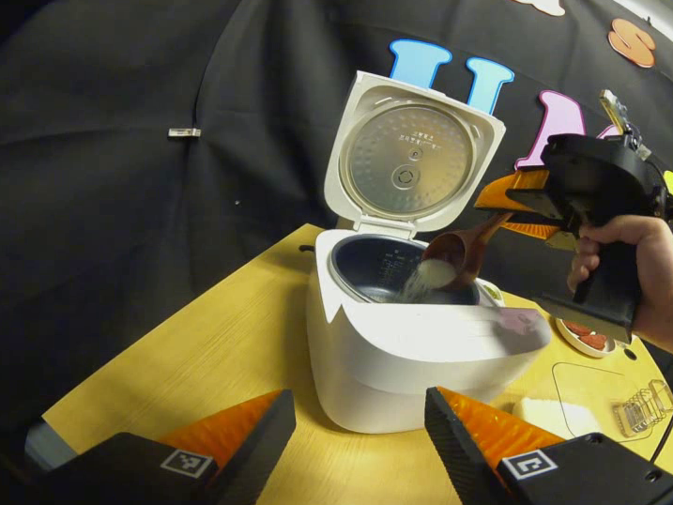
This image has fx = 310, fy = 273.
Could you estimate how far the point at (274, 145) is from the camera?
30.3 inches.

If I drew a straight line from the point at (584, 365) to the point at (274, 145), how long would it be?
Just about 39.6 inches.

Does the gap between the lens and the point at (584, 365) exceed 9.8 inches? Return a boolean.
true

